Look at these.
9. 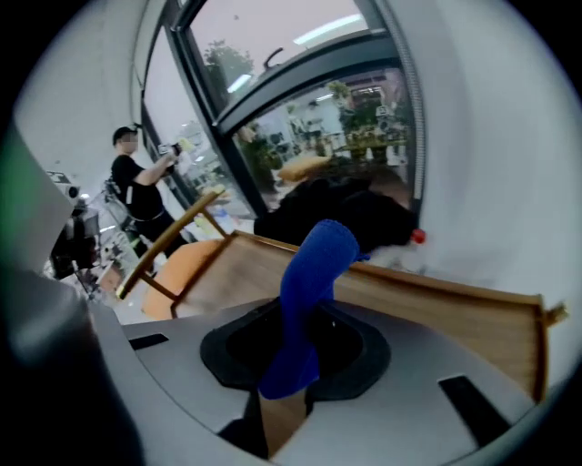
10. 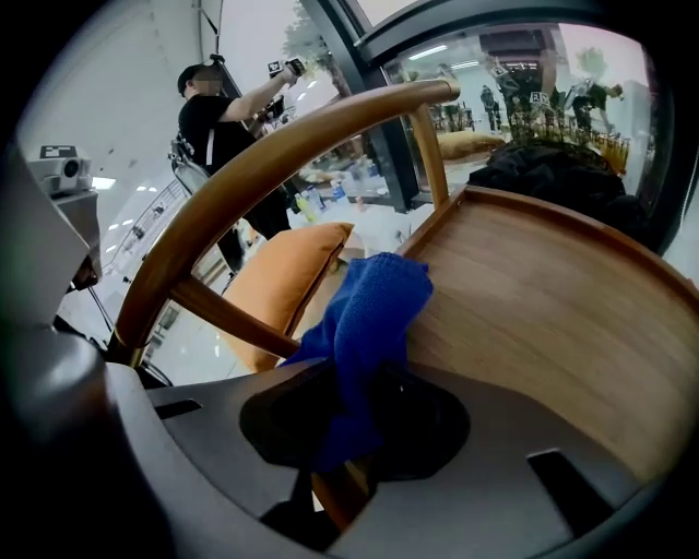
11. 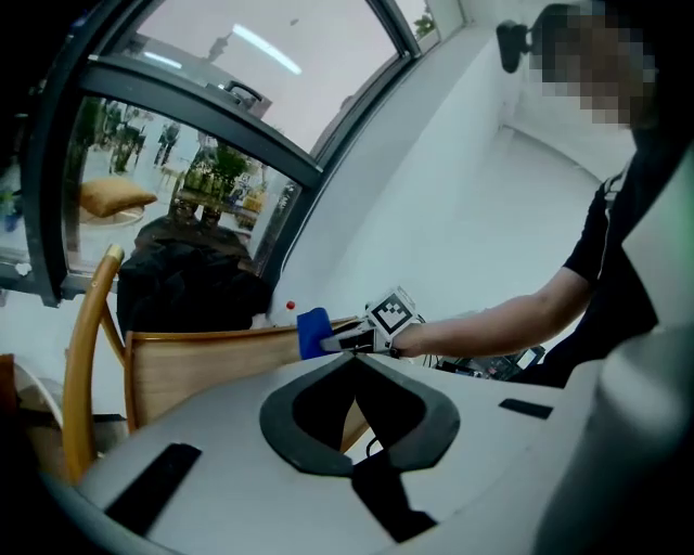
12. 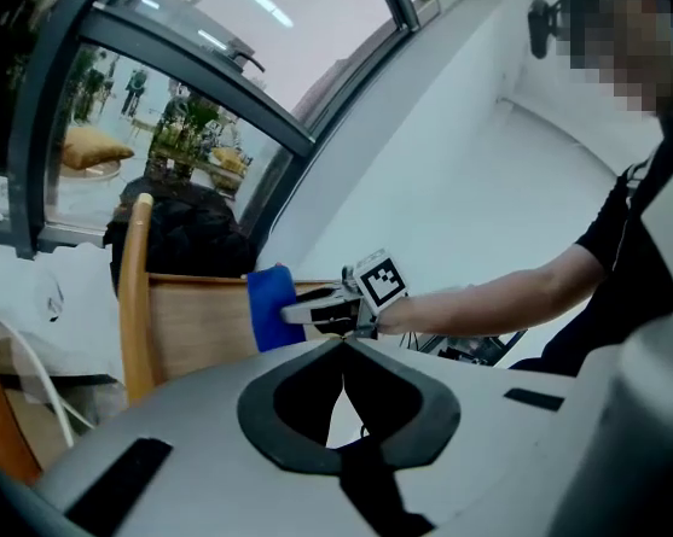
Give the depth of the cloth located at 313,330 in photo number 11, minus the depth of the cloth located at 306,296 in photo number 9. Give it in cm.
23.2
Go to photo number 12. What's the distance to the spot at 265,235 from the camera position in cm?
78.4
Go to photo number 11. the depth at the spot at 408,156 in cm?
42.6
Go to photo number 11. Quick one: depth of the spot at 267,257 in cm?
73.6
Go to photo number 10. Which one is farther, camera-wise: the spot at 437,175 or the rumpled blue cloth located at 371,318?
spot at 437,175
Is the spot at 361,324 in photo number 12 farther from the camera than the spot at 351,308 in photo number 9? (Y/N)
Y.
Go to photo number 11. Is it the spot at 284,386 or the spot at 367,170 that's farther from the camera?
spot at 367,170
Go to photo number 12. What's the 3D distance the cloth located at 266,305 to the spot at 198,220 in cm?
46.7
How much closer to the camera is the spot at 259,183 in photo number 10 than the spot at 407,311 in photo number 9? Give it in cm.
4.8
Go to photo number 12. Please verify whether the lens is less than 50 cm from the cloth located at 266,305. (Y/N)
Y.
